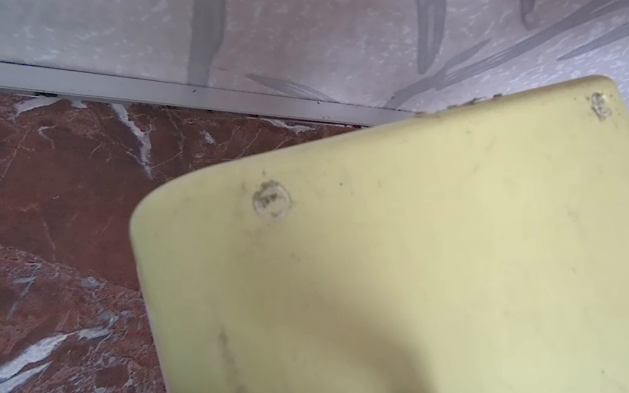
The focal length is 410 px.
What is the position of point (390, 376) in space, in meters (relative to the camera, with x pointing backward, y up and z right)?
(-0.096, -0.040, 0.018)

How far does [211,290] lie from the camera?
0.09 m

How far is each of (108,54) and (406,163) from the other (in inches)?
12.25

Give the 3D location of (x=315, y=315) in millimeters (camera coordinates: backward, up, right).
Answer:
(-94, -26, 0)

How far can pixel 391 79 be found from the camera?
40.7 cm

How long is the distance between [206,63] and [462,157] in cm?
28.8

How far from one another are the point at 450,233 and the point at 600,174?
2.83 inches

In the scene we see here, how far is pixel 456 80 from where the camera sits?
0.42 meters

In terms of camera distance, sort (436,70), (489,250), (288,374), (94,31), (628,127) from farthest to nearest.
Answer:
1. (436,70)
2. (94,31)
3. (628,127)
4. (489,250)
5. (288,374)

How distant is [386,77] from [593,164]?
278mm

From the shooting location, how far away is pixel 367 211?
10.6cm

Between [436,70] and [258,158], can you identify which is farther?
[436,70]

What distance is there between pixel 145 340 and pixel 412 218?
9.67 inches

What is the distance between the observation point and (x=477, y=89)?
438 mm

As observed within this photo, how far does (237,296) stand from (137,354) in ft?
0.77

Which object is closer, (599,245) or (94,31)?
(599,245)

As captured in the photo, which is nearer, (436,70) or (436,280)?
(436,280)

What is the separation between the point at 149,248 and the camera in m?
0.10

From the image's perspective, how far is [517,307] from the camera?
11.5cm

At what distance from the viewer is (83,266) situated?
286mm

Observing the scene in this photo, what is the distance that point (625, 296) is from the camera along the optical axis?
0.436 ft

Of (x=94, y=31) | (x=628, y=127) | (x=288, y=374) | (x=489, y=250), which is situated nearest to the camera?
(x=288, y=374)

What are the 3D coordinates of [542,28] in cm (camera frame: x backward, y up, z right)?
(-36.1, 13.8, 19.9)
